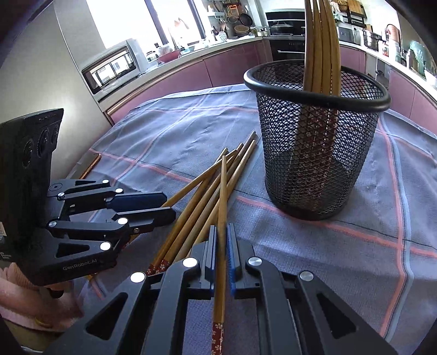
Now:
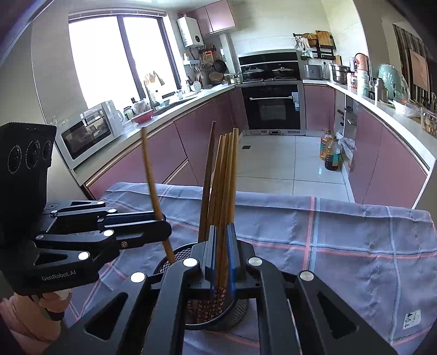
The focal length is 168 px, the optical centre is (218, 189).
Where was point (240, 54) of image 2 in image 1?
[267, 9]
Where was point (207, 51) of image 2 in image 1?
[232, 5]
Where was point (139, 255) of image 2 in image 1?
[178, 142]
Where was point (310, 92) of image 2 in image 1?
[340, 53]
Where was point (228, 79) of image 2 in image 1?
[255, 31]
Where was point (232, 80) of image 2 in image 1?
[259, 33]
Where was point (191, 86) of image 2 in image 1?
[216, 36]
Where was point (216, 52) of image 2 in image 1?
[242, 6]
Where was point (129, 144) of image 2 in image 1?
[155, 75]
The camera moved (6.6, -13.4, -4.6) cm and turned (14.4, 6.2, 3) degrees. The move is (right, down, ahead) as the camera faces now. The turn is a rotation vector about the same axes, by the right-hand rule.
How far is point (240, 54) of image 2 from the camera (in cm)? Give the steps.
Match in image 1: (267, 9)
Lens distortion: too large to triangulate
Depth by eye ~ 198.0 cm
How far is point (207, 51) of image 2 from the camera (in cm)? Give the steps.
Match in image 1: (232, 5)
Lens distortion: too large to triangulate
Depth by eye ~ 201.2 cm
